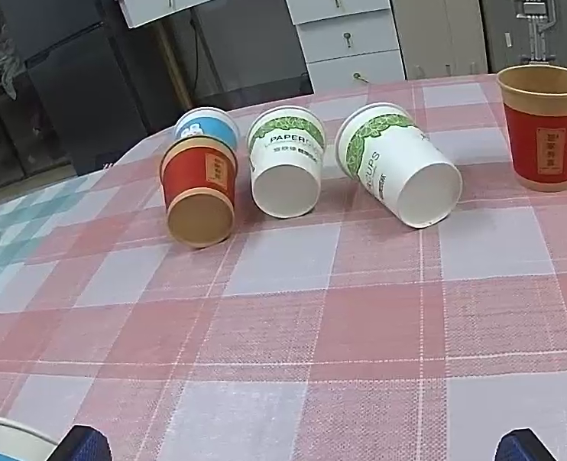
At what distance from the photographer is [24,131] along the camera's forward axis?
7.343 ft

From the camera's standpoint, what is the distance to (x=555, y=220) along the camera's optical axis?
0.294m

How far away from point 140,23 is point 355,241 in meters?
1.686

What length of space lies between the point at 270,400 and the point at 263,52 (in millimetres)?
2122

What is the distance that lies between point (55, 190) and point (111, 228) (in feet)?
1.998

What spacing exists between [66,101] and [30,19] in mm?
441

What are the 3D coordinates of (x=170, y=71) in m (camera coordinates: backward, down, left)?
(-2.026, -0.738, 0.512)

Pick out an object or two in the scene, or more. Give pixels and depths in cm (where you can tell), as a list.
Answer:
- blue cup (206, 128)
- red cup (199, 193): 35.7 cm

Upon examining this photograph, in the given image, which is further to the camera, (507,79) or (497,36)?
(497,36)

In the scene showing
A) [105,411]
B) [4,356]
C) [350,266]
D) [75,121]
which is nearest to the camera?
[105,411]

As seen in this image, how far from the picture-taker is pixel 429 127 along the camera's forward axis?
47.0 cm

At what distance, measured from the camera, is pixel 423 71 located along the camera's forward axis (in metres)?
1.576

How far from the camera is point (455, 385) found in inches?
8.37

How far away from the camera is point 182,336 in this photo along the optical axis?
0.995ft

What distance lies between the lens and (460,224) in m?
0.319

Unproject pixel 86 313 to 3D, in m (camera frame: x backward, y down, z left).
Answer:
(-0.361, 0.064, 0.164)

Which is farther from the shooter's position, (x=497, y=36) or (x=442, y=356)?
(x=497, y=36)

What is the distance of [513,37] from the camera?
137.7 cm
